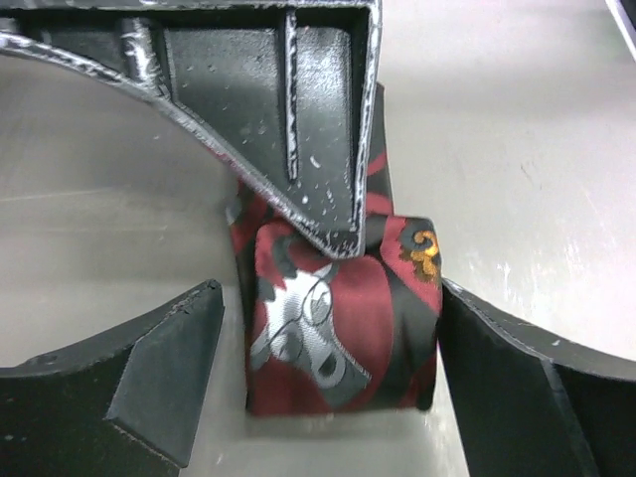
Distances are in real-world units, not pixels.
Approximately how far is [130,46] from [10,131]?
13.4cm

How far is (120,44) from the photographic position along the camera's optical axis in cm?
9.3

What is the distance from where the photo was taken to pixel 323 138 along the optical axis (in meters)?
0.116

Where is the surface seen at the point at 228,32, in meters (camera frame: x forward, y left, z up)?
(0.102, 0.025, 0.055)

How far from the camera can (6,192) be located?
17.0 cm

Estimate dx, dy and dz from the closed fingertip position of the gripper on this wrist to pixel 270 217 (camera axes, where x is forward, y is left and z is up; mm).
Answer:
(1, 21, 28)

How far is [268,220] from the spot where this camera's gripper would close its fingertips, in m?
0.034

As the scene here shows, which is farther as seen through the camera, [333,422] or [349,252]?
[333,422]

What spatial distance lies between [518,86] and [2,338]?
291mm

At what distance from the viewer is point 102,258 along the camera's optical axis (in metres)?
0.164

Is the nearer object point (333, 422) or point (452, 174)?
point (333, 422)

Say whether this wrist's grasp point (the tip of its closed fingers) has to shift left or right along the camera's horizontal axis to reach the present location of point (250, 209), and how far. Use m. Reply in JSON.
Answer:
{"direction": "left", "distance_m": 0.031}

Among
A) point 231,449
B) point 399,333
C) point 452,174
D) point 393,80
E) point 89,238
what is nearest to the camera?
point 399,333

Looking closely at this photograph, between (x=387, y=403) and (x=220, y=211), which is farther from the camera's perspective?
(x=220, y=211)

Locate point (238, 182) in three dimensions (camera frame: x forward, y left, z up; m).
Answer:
(0.184, 0.040, 0.027)

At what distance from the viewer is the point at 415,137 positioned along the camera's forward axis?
0.211 m

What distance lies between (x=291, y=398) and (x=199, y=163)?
0.120 metres

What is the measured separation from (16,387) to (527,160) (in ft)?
0.768

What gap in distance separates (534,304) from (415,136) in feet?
0.341

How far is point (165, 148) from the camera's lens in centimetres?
18.8

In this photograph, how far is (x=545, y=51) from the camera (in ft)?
0.834

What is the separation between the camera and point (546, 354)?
0.077 m

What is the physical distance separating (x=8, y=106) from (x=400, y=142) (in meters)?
0.196

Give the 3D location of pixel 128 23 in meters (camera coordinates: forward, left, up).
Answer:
(0.092, 0.047, 0.052)

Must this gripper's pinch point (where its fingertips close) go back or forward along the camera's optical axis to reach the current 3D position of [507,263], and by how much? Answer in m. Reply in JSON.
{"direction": "forward", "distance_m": 0.039}

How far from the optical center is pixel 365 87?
0.361 ft

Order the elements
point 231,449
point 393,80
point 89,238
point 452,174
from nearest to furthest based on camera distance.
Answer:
point 231,449 → point 89,238 → point 452,174 → point 393,80
